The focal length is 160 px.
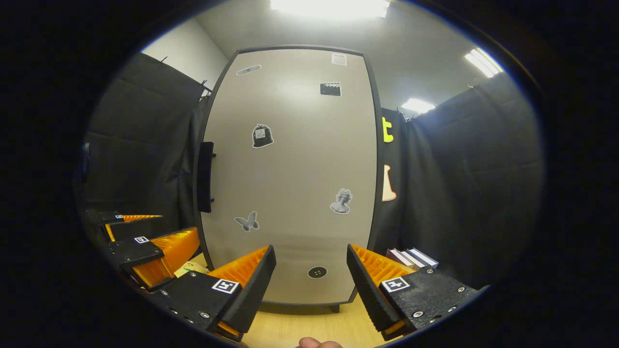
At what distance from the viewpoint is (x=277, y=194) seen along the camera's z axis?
0.918ft

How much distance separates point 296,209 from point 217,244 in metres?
0.213

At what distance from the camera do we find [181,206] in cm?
69.8

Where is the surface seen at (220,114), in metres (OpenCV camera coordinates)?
(-0.199, -0.159, 0.274)

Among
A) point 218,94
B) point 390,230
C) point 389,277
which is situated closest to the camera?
point 389,277

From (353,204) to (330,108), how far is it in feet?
0.729

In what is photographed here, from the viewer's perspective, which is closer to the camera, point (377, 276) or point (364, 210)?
point (377, 276)

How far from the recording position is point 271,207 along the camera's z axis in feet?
0.916

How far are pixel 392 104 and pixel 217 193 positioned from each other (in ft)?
5.437

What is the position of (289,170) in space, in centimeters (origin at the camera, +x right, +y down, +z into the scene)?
(-3.6, -1.5, 28.1)

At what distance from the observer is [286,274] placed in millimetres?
282

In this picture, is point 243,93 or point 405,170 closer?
point 243,93

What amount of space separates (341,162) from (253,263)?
0.778 ft

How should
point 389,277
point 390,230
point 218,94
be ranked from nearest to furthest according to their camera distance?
point 389,277
point 218,94
point 390,230

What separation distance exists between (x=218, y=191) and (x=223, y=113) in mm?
192

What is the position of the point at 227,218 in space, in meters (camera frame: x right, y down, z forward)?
(-0.170, 0.096, 0.275)

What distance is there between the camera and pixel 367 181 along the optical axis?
0.286 meters

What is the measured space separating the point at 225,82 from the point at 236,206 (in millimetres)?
347

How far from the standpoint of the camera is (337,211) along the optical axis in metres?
0.284

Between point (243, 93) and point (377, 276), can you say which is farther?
point (243, 93)

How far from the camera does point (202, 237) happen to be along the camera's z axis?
268 millimetres

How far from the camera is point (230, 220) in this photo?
0.275 meters

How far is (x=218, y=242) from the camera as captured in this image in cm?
27.3
